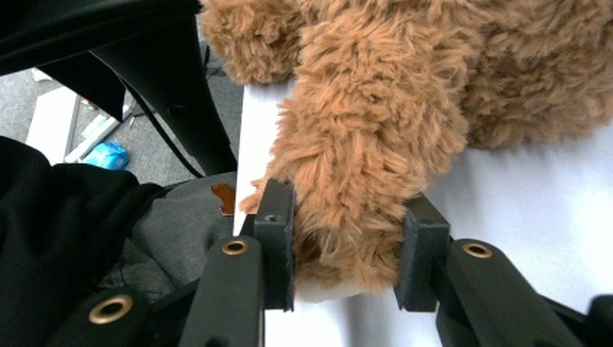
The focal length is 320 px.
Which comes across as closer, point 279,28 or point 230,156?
point 279,28

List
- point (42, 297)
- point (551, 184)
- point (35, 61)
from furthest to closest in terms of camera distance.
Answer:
1. point (35, 61)
2. point (42, 297)
3. point (551, 184)

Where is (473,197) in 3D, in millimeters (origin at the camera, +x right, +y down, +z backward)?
(72, 10, -134)

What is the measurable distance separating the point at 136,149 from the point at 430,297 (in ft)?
4.21

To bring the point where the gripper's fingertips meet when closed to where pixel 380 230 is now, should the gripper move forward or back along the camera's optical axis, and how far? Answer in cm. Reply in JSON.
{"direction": "back", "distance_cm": 3.2}

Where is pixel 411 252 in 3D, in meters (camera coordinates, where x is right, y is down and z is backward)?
(0.025, 0.019, -0.075)

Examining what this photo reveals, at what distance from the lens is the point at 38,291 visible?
161 mm

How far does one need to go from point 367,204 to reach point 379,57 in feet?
0.13

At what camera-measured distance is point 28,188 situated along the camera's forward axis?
0.20 metres

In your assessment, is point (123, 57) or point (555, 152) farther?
point (123, 57)

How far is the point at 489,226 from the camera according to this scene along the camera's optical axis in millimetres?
128

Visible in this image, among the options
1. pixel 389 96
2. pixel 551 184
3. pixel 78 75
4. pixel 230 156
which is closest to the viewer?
pixel 389 96

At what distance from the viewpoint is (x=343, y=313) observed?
0.13m

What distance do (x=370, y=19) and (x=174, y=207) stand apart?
231 mm

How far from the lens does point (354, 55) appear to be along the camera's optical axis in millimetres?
87

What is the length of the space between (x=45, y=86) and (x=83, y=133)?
424mm

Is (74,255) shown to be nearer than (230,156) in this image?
Yes

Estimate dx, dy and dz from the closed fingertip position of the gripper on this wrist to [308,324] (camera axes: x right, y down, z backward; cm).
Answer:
(-0.8, 5.5, -1.6)

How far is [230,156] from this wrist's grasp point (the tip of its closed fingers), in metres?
0.35

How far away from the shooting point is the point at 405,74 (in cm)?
8.3

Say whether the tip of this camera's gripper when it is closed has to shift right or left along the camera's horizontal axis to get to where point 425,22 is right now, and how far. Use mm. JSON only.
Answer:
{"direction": "right", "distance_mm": 24}

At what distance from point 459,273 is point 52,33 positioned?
311mm

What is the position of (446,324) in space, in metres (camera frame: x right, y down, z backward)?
(0.031, 0.033, -0.069)

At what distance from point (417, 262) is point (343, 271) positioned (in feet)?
0.06

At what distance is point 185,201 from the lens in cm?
27.0

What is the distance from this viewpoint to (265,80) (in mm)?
186

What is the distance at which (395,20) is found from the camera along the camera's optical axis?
0.282 ft
